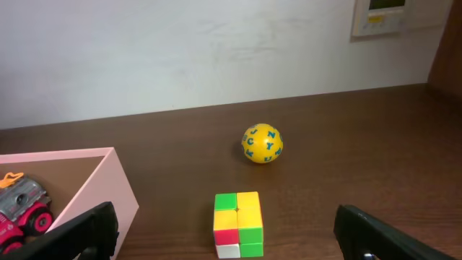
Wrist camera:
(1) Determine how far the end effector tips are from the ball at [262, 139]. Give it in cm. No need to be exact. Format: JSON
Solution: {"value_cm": 27}
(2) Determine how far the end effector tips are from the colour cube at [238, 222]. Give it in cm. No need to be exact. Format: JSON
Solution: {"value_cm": 15}
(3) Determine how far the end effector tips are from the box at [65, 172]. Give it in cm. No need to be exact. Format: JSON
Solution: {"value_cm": 29}
